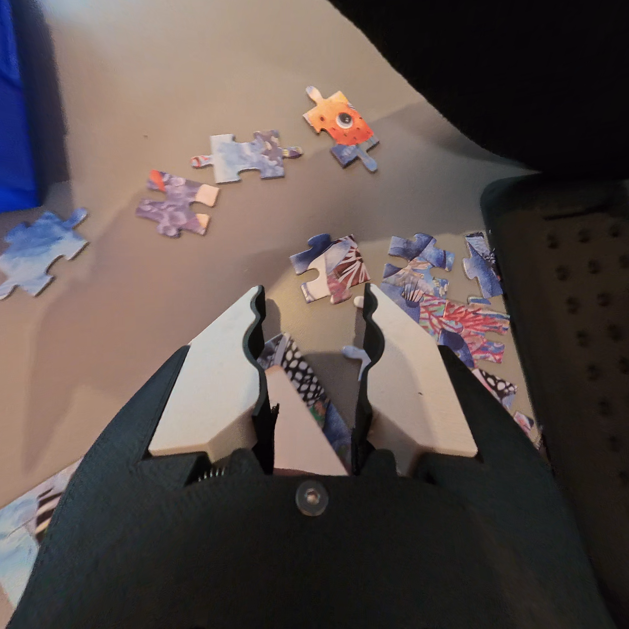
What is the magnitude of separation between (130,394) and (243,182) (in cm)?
15.7

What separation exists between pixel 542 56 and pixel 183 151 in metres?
0.192

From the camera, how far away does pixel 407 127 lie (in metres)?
0.192

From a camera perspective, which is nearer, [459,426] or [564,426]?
[459,426]

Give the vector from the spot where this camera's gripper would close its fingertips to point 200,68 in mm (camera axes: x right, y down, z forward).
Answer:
(-80, -158, 35)

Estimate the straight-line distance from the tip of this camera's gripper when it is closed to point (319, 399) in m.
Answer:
0.074

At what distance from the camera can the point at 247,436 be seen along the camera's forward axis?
0.070m

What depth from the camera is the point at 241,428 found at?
67 mm

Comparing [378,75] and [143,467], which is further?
[378,75]

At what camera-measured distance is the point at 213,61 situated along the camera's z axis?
188mm

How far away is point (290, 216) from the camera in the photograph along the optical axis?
0.182 m

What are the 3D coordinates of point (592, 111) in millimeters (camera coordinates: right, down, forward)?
(115, -84, 109)

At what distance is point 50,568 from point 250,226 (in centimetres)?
17.0

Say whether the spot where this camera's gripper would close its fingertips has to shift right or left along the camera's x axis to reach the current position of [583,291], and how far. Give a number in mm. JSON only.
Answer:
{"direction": "right", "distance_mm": 172}

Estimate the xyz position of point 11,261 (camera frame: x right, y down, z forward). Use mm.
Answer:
(-191, -33, 167)

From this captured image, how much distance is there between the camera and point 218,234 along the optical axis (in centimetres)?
17.8

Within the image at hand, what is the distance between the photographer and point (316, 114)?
0.188 meters

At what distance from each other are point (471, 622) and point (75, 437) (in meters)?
0.212

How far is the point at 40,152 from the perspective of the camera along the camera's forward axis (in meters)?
0.175

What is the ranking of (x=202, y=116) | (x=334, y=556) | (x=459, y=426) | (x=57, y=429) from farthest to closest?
(x=202, y=116) > (x=57, y=429) > (x=459, y=426) > (x=334, y=556)

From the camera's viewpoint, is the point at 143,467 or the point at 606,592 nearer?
the point at 143,467

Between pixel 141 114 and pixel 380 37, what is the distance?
0.172m

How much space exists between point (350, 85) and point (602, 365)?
25.3 cm

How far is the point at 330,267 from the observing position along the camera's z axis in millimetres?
179

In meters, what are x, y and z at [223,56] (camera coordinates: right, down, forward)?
(-0.065, -0.184, 0.188)

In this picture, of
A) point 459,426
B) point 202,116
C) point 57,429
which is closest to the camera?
point 459,426

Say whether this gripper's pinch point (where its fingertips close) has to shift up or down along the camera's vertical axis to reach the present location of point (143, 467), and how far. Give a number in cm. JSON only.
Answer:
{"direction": "down", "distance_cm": 4.9}
